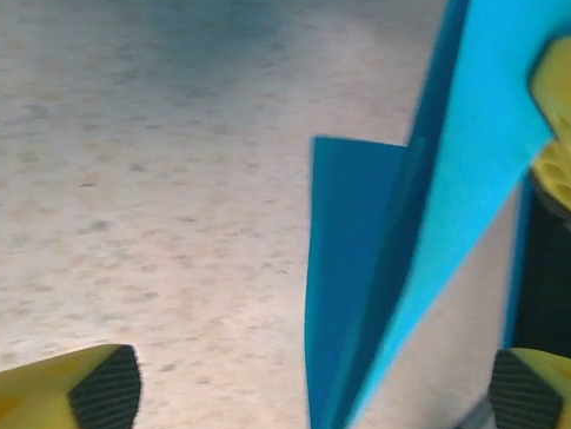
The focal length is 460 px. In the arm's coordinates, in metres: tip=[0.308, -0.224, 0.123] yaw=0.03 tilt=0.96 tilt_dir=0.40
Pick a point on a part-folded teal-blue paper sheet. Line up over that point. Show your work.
Part-folded teal-blue paper sheet: pixel (398, 212)
Where the gripper would land: (61, 263)
Error right in the image ≈ 0.036 m
Error up in the image ≈ 0.027 m
Image right, in the arm's axes = (cos(yaw), sin(yaw)) = (cos(0.03), sin(0.03)) = (1.000, 0.030)
Image up, in the arm's axes = (-sin(yaw), cos(yaw)) = (-0.030, 1.000)
Move = error right × image right + error up × image up = 0.036 × (1.000, 0.030) + 0.027 × (-0.030, 1.000) = (0.035, 0.028) m
Target = tip + move = (0.308, -0.224) + (0.035, 0.028) = (0.343, -0.196) m
Length of the move = √(0.035² + 0.028²) = 0.045 m
Already lined up (within 0.02 m)? 0.045 ≥ 0.02, so no
